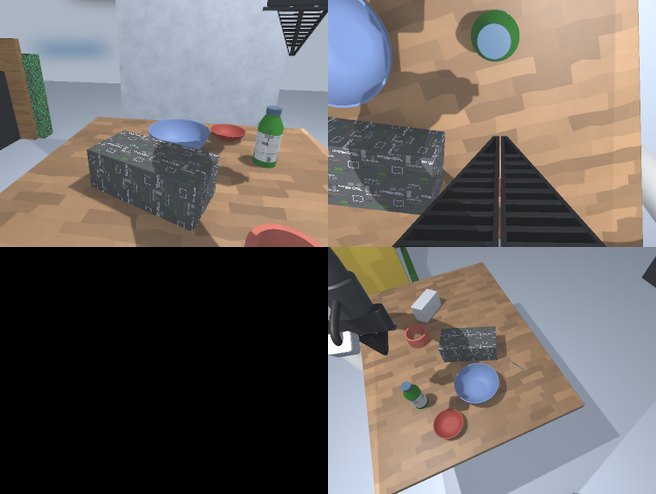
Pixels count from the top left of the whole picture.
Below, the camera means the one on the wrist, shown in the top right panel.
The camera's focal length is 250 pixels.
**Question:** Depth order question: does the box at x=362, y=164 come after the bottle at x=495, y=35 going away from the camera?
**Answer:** Yes

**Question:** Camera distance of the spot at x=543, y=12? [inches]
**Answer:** 13.1

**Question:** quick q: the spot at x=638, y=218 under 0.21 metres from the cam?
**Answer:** No

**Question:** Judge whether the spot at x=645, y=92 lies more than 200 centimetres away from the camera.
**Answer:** No

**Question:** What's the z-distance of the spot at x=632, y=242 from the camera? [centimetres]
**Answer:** 50.4

